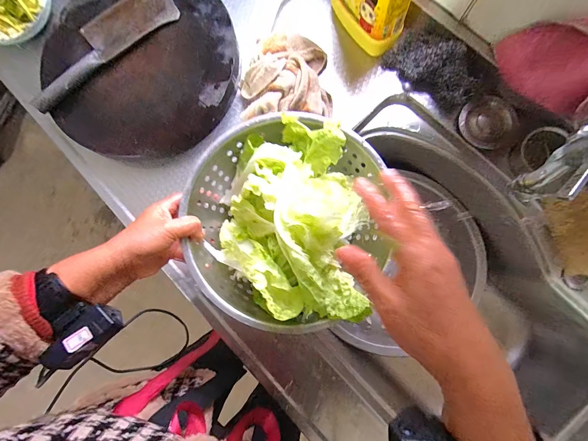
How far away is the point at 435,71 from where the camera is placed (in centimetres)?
44.2

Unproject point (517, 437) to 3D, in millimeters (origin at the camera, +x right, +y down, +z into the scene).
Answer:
(137, 134, 180)

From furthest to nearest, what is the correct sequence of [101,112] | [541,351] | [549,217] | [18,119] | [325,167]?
[18,119], [541,351], [101,112], [549,217], [325,167]

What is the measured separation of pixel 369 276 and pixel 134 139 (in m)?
0.449

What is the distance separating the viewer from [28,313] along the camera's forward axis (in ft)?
0.886

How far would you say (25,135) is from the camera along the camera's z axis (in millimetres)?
1361

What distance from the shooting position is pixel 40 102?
478 millimetres

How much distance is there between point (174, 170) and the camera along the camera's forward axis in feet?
1.643

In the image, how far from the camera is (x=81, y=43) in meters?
0.519

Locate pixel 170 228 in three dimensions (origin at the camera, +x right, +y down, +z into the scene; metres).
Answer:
(-0.141, 0.009, 0.333)

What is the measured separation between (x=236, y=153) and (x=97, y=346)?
10.74 inches

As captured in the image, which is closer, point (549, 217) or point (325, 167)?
point (325, 167)

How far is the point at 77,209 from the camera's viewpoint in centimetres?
133.8

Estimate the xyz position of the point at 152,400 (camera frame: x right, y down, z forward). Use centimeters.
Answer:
(-17.2, 21.8, 35.4)

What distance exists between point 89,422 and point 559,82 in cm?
55.9

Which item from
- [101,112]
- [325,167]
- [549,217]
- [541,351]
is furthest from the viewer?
[541,351]

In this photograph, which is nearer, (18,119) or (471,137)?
(471,137)

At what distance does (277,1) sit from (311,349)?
1.932ft

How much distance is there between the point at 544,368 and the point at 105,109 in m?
0.889

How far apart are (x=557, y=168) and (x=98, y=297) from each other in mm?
480

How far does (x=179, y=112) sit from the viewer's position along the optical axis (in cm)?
48.4

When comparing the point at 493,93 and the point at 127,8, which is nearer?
the point at 493,93

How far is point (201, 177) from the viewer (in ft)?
1.244
